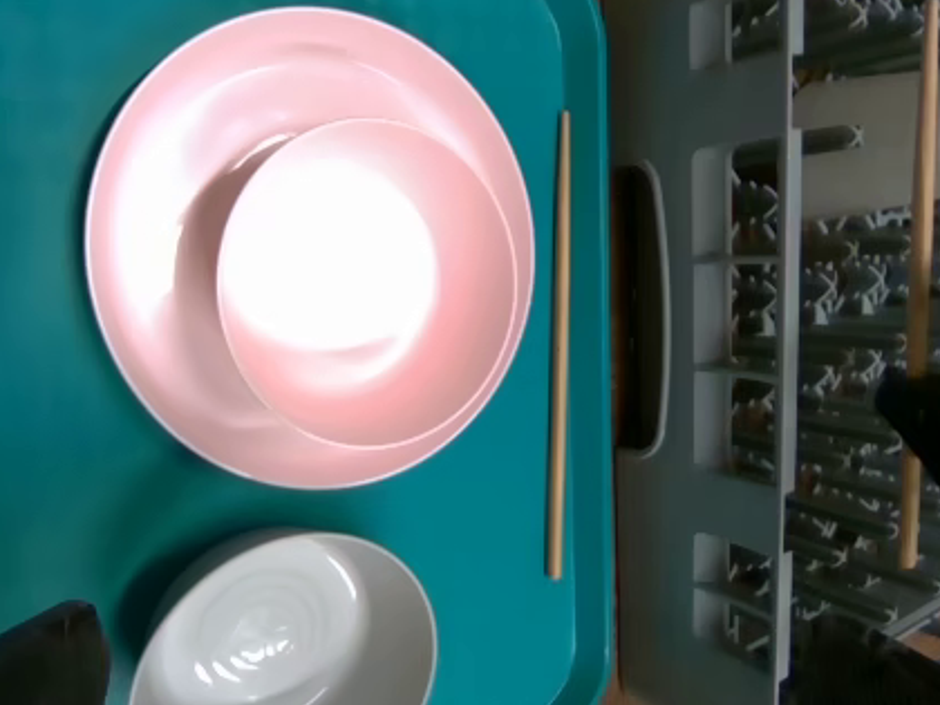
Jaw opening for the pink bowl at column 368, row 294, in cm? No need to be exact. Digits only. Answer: 12
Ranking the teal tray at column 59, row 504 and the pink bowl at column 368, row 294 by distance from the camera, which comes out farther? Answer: pink bowl
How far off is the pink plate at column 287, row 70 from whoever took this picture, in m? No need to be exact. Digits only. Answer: 0.28
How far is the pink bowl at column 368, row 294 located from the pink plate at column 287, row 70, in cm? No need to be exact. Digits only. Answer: 9
